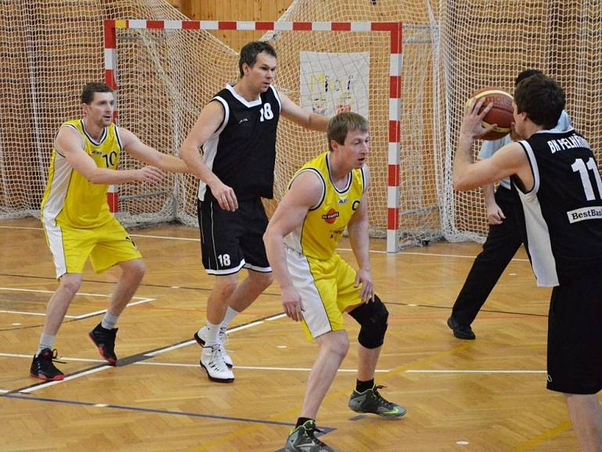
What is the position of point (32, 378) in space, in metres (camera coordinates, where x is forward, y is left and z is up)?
(10.46, 1.61, -0.91)

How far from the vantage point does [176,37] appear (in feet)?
74.4

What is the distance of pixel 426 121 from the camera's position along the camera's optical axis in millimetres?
20644

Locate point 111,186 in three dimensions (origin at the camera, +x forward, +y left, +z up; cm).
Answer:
(2018, 218, 45)

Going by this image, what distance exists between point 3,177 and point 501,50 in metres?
7.98

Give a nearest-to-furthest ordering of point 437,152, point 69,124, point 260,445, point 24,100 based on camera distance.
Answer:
point 260,445, point 69,124, point 437,152, point 24,100

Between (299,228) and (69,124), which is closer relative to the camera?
(299,228)

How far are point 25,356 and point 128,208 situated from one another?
1186cm

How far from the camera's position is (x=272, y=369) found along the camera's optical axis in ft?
35.5

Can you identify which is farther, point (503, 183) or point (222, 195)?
point (503, 183)

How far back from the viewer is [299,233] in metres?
8.44

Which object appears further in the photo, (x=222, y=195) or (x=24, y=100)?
(x=24, y=100)

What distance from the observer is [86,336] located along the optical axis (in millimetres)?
12407

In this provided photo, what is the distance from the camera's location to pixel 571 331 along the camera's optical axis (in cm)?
688

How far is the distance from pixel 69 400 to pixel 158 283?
20.6 feet

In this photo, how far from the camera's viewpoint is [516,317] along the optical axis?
525 inches

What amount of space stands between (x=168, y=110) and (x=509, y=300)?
374 inches

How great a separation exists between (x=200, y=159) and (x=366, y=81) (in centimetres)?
1090

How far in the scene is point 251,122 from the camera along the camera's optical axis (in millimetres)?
10491

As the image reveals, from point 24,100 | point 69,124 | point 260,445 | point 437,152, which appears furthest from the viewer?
point 24,100

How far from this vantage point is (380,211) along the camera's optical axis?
68.8ft

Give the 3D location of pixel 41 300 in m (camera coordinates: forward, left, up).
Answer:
(14.52, 2.15, -0.62)

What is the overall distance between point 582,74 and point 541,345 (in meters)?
7.82
